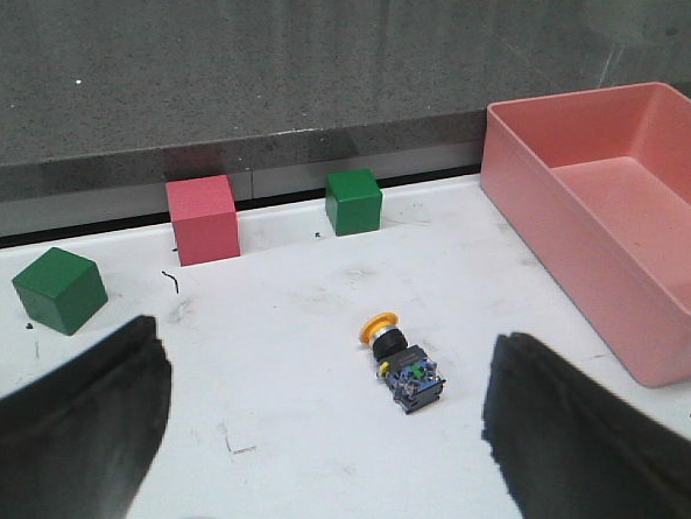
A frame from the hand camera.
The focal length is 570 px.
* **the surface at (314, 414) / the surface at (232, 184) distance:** 27.1 cm
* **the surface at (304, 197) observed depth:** 65.1 cm
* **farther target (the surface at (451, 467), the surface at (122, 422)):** the surface at (451, 467)
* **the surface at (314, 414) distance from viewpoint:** 45.5 cm
